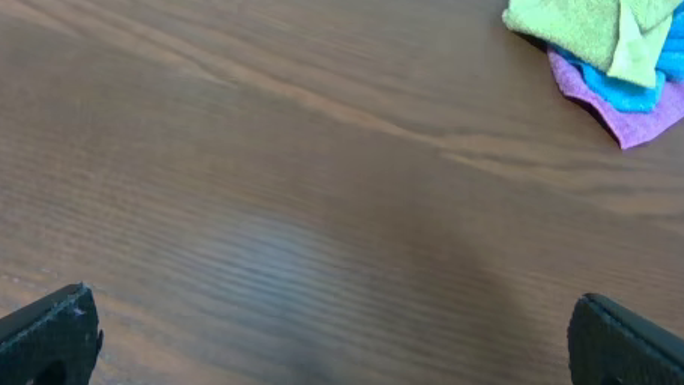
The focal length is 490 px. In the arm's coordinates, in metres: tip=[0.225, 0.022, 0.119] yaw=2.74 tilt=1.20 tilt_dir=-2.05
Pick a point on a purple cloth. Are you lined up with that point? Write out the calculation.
Purple cloth: at (636, 128)
Spot straight below the gripper: below the image
Offset right in the image ≈ 0.273 m
Offset up in the image ≈ 0.242 m
Image right, in the arm's axes = (cos(yaw), sin(yaw)) = (cos(2.74), sin(2.74)) = (-0.920, 0.391)
Image up, in the arm's axes = (-sin(yaw), cos(yaw)) = (-0.391, -0.920)
Move = offset right × image right + offset up × image up = 0.273 × (-0.920, 0.391) + 0.242 × (-0.391, -0.920) = (-0.346, -0.116) m
Target = tip + move = (0.225, 0.022) + (-0.346, -0.116) = (-0.121, -0.094) m
Length of the move = √((-0.346)² + (-0.116)²) = 0.365 m
Lined up (within 0.02 m)? 0.365 ≥ 0.02, so no
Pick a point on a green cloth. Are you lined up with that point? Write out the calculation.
Green cloth: at (596, 0)
Spot straight below the gripper: below the image
Offset right in the image ≈ 0.232 m
Offset up in the image ≈ 0.323 m
Image right, in the arm's axes = (cos(yaw), sin(yaw)) = (cos(2.74), sin(2.74)) = (-0.920, 0.391)
Image up, in the arm's axes = (-sin(yaw), cos(yaw)) = (-0.391, -0.920)
Move = offset right × image right + offset up × image up = 0.232 × (-0.920, 0.391) + 0.323 × (-0.391, -0.920) = (-0.340, -0.206) m
Target = tip + move = (0.225, 0.022) + (-0.340, -0.206) = (-0.115, -0.184) m
Length of the move = √((-0.340)² + (-0.206)²) = 0.398 m
Lined up (within 0.02 m)? 0.398 ≥ 0.02, so no
